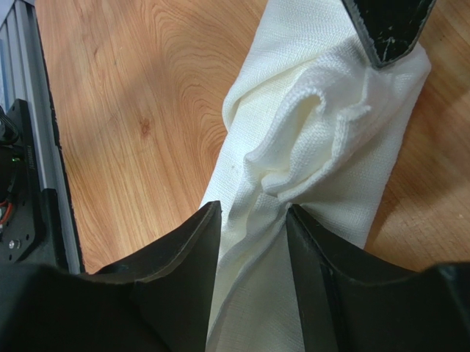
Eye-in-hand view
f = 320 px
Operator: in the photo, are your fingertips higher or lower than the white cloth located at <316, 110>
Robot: Lower
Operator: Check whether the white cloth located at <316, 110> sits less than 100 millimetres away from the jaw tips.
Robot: Yes
